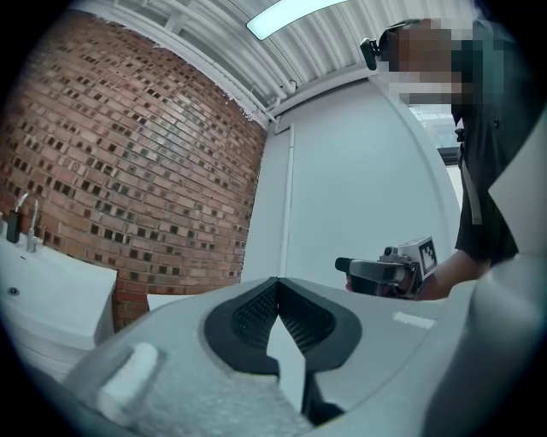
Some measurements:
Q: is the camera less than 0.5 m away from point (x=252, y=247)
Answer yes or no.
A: No.
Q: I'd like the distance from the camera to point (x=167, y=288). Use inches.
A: Approximately 21.9 in.
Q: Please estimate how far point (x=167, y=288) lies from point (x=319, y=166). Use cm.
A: Approximately 123.1 cm.
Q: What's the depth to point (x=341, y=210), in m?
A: Approximately 0.686 m.
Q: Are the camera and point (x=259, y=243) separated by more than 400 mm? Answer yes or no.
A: Yes.
